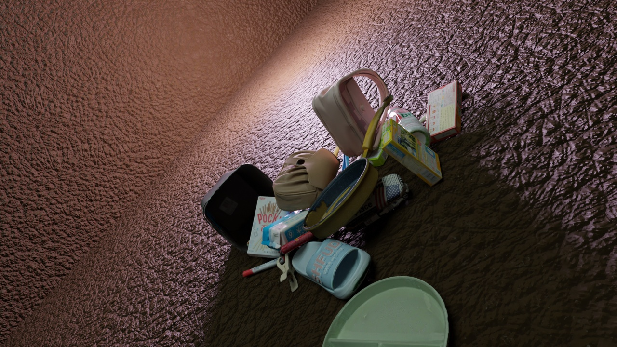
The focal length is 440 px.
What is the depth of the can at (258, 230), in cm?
115.5
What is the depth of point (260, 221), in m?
1.099
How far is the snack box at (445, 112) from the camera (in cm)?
101.8
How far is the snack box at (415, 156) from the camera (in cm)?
89.7
